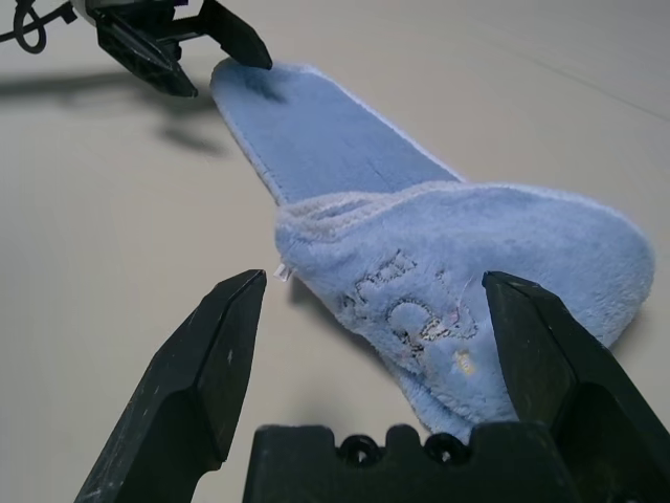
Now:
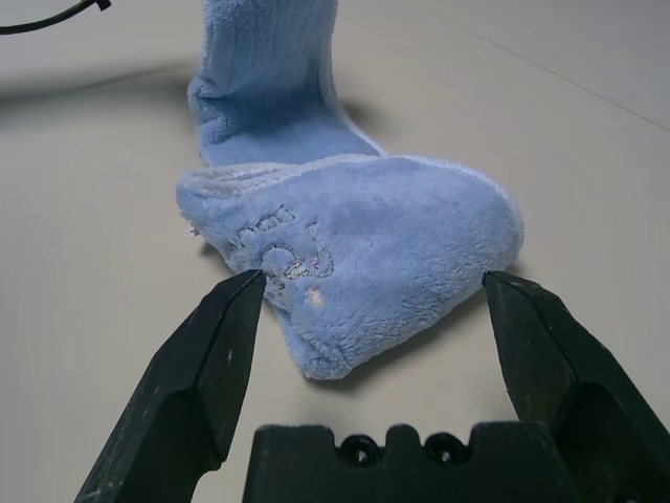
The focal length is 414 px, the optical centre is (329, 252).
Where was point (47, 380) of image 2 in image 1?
[107, 343]
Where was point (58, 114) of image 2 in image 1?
[89, 109]
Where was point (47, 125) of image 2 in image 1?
[81, 119]
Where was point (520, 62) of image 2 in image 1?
[525, 59]
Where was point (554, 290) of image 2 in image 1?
hidden
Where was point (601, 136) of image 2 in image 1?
[606, 126]
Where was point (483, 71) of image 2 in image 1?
[489, 68]
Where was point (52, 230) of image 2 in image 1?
[96, 212]
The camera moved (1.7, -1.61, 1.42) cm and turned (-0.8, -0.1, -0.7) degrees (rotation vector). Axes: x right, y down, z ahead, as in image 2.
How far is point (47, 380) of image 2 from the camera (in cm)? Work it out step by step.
Same point in image 1: (107, 343)
Lens distortion: small
Without the rotation = (107, 343) rotated by (0.8, 0.1, 0.7) degrees = (108, 334)
Shift in x = 108 - 47 = 61 px
Pixels from centre = 108 - 329 = -221 px
Depth = (focal length * move right - pixels from centre * move ahead) / shift = (414 * 1.7 - (-221) * 1.42) / 61 = (703.8 - (-313.82)) / 61 = 1017.62 / 61 = 16.7 cm
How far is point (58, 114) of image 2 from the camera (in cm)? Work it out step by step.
Same point in image 1: (89, 109)
Lens distortion: small
Without the rotation = (89, 109) rotated by (0.8, 0.1, 0.7) degrees = (91, 100)
Shift in x = 91 - 58 = 33 px
Pixels from centre = 91 - 329 = -238 px
Depth = (focal length * move right - pixels from centre * move ahead) / shift = (414 * 1.7 - (-238) * 1.42) / 33 = (703.8 - (-337.96)) / 33 = 1041.76 / 33 = 31.6 cm
